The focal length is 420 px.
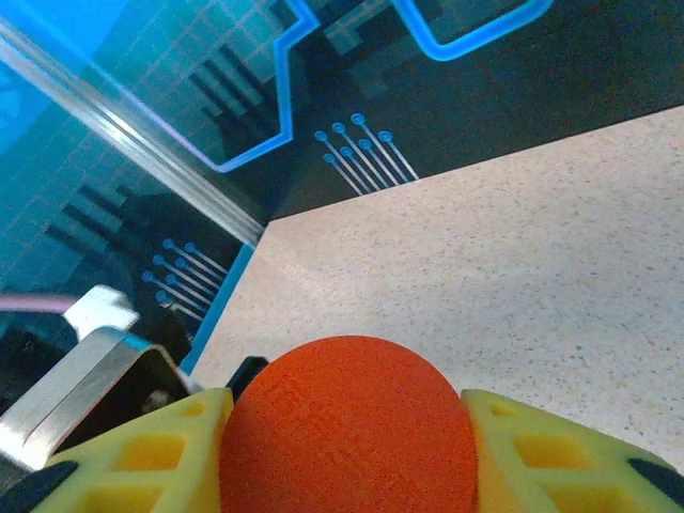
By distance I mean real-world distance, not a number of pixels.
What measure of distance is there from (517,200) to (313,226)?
36.9 centimetres

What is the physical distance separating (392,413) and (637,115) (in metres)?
0.48

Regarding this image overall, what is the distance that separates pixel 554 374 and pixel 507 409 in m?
0.30

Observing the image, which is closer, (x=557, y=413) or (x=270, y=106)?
(x=557, y=413)

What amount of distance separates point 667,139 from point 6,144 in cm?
85.9

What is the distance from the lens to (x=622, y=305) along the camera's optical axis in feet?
1.08

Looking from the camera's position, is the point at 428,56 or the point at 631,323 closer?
the point at 631,323

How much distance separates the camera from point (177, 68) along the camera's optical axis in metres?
0.59

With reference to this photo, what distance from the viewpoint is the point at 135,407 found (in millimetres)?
124

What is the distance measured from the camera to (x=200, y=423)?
0.07 meters

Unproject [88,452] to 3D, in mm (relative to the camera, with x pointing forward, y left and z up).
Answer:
(62, 38, -29)

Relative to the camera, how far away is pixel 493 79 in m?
0.44

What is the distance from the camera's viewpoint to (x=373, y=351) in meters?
0.08

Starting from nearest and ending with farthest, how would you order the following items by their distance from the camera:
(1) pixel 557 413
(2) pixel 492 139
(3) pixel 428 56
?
(1) pixel 557 413
(3) pixel 428 56
(2) pixel 492 139

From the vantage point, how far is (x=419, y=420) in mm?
74

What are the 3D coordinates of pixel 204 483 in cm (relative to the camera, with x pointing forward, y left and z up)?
(6.0, 2.0, -3.2)

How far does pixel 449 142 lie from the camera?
53.5 cm
